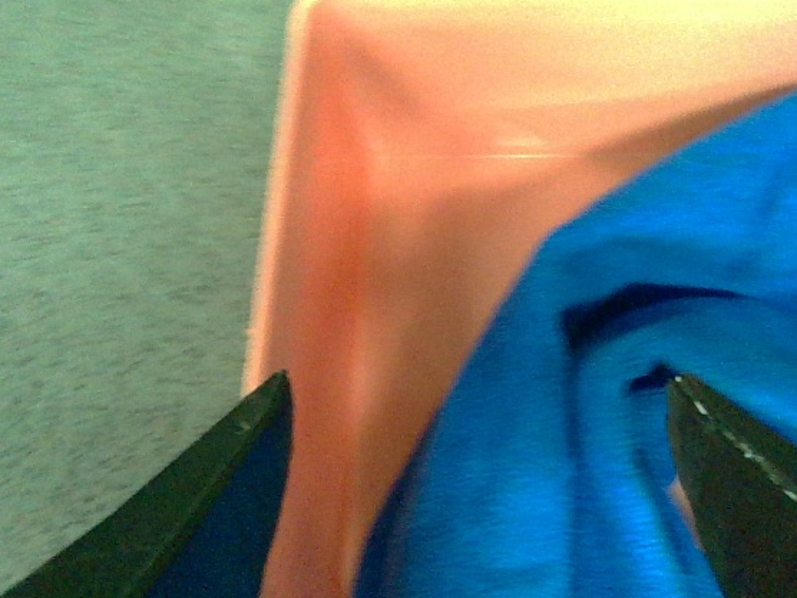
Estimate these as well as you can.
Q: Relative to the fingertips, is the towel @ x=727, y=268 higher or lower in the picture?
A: In the picture, the towel @ x=727, y=268 appears higher than the fingertips.
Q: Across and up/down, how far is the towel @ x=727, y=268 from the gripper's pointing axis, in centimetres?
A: Move the gripper 10.2 cm right and 3.6 cm down.
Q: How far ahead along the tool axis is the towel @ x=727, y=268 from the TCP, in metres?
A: Something like 0.102 m.
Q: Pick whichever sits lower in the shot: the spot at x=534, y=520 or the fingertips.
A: The spot at x=534, y=520 is lower in the shot.
